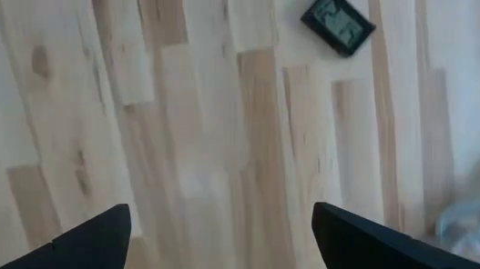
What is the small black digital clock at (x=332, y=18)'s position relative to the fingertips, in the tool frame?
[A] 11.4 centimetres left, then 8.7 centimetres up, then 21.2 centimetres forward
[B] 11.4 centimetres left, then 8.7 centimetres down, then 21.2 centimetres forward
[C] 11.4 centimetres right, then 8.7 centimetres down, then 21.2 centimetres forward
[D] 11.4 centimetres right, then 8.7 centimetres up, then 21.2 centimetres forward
D
